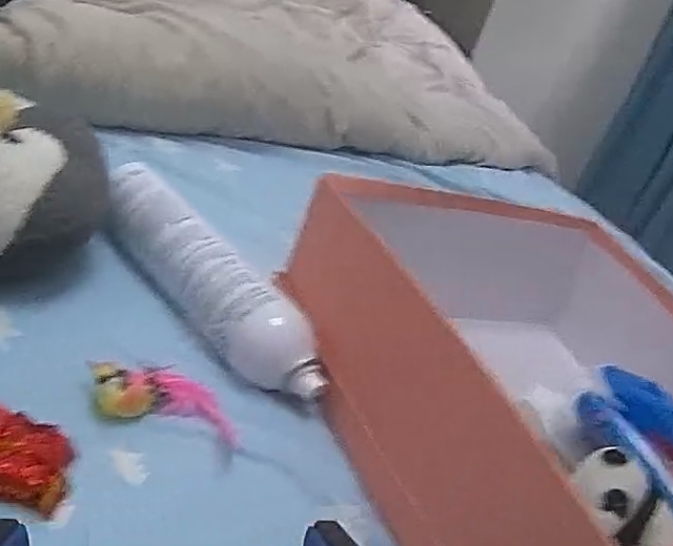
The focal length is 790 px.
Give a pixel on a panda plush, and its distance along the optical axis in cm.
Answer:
(628,500), 47.2 cm

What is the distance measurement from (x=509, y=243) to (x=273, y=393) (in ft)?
0.886

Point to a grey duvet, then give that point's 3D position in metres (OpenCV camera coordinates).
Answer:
(223, 22), at (-0.114, -0.275, 0.827)

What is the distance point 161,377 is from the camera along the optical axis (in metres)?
0.462

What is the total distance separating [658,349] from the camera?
0.637 metres

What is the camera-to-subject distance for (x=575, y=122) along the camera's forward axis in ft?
8.140

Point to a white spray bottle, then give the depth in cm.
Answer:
(202, 269), 52.5 cm

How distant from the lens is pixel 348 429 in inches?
19.30

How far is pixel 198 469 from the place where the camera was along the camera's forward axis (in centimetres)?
43.0

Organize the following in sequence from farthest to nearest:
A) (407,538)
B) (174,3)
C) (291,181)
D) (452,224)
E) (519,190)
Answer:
(519,190) → (174,3) → (291,181) → (452,224) → (407,538)

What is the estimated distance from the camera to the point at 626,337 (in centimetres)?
67.0

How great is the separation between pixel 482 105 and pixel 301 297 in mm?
754

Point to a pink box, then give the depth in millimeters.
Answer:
(433, 369), 433 millimeters

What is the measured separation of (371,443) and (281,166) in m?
0.404

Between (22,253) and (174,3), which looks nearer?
(22,253)

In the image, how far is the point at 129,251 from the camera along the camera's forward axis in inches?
22.39

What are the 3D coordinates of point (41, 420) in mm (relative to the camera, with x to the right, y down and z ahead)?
(-162, 81, 410)

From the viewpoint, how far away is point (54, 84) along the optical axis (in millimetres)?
671

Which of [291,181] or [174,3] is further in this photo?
[174,3]

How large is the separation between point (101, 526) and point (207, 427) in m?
0.108

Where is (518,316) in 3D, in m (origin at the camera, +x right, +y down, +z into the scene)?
(0.173, 0.038, 0.730)
